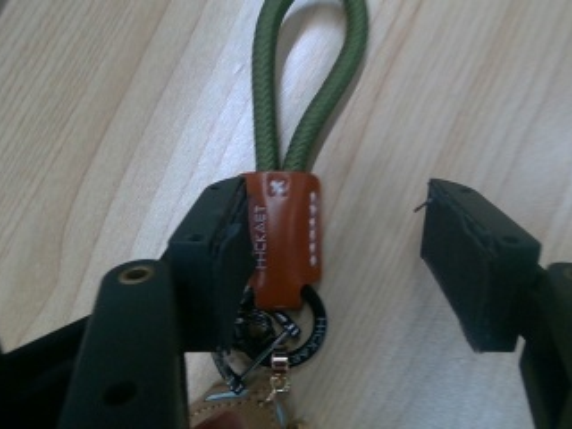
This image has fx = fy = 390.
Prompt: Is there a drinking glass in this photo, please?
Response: No, there is no drinking glass in view.

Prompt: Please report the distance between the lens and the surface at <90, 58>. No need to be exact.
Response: 127 millimetres

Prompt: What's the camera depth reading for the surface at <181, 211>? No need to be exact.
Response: 124 millimetres

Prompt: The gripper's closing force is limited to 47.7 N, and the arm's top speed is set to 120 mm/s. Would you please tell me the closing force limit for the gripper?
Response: 47.7 N

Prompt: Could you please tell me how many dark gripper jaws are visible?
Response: Two gripper jaws

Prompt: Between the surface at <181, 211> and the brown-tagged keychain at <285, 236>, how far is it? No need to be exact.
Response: 36 millimetres

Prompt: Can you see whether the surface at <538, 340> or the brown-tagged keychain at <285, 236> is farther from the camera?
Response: The brown-tagged keychain at <285, 236>

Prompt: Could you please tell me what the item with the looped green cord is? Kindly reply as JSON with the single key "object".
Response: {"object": "keychain"}

